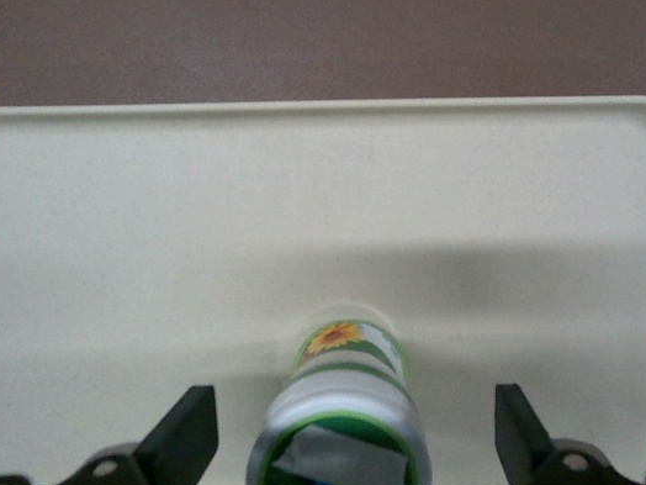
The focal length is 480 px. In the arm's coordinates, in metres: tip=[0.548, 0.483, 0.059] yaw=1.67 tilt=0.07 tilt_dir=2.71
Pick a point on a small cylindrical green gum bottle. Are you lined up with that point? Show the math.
Small cylindrical green gum bottle: pixel (343, 423)
Going straight down, the gripper lands at: (358, 388)
Offset right in the picture ~ -0.003 m
Offset up in the picture ~ -0.002 m
Picture right, in the arm's axes = (cos(yaw), sin(yaw)) = (cos(1.67), sin(1.67)) = (-0.099, 0.995)
Picture up, in the arm's axes = (-sin(yaw), cos(yaw)) = (-0.995, -0.099)
Move = offset right * picture right + offset up * picture up = -0.003 * (-0.099, 0.995) + (-0.002) * (-0.995, -0.099) = (0.002, -0.003) m
New position = tip + move = (0.548, 0.483) + (0.002, -0.003) = (0.550, 0.480) m
Distance to move = sqrt(0.002**2 + (-0.003)**2) = 0.004 m
Lined up (within 0.02 m)? 0.004 < 0.02, so yes
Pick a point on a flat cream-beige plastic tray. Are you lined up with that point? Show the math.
Flat cream-beige plastic tray: pixel (162, 212)
Going straight down, the gripper lands at: (358, 388)
Offset right in the picture ~ -0.088 m
Offset up in the picture ~ 0.056 m
Picture right, in the arm's axes = (cos(yaw), sin(yaw)) = (cos(1.67), sin(1.67)) = (-0.099, 0.995)
Picture up, in the arm's axes = (-sin(yaw), cos(yaw)) = (-0.995, -0.099)
Move = offset right * picture right + offset up * picture up = -0.088 * (-0.099, 0.995) + 0.056 * (-0.995, -0.099) = (-0.047, -0.093) m
New position = tip + move = (0.548, 0.483) + (-0.047, -0.093) = (0.501, 0.390) m
Distance to move = sqrt((-0.047)**2 + (-0.093)**2) = 0.104 m
Lined up (within 0.02 m)? 0.104 >= 0.02, so no
